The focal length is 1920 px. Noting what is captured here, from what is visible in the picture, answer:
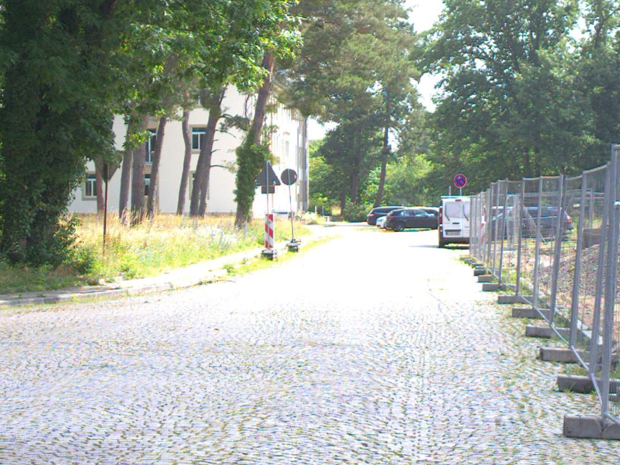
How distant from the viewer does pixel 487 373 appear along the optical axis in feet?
59.1

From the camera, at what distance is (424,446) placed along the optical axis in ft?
40.1

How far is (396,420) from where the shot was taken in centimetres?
1367

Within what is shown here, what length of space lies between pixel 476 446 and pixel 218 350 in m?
7.74

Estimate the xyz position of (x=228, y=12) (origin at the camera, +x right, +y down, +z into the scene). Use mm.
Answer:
(-1663, -4490, 39304)

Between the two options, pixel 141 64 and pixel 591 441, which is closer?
pixel 591 441

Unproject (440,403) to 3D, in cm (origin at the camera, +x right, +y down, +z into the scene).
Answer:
(103, 134, 1509)

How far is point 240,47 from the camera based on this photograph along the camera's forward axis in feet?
119

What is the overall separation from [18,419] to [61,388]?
7.79 feet

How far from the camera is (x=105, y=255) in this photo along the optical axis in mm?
38456

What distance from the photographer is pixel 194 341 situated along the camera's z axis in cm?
2110

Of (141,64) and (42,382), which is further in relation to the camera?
(141,64)

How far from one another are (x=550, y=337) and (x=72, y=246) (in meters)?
16.9

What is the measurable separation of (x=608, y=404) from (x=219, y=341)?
272 inches

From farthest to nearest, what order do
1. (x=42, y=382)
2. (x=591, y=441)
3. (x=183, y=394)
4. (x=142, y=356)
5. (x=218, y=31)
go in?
1. (x=218, y=31)
2. (x=142, y=356)
3. (x=42, y=382)
4. (x=183, y=394)
5. (x=591, y=441)

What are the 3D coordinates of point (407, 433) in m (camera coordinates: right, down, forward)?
(0.65, 1.34, 12.88)

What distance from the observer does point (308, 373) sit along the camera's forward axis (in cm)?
1717

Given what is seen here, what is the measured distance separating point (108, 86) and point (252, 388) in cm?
2082

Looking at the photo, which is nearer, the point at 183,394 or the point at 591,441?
the point at 591,441

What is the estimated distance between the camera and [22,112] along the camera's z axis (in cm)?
3673

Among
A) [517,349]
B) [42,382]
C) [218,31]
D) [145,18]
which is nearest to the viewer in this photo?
[42,382]

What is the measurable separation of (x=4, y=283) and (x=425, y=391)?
62.7ft

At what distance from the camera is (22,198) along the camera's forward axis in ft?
128
